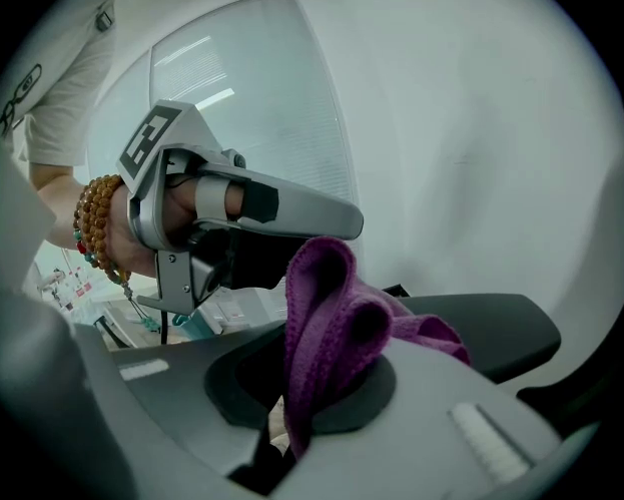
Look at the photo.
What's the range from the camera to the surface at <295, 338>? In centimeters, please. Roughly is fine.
Approx. 7 cm

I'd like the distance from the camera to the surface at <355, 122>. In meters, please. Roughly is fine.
Approx. 0.66 m

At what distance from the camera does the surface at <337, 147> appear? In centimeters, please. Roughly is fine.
Approx. 72 cm

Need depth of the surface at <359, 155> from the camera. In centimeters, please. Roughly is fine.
Approx. 73 cm

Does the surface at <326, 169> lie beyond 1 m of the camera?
No

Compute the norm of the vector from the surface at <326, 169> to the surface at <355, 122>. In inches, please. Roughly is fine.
Approx. 12 in

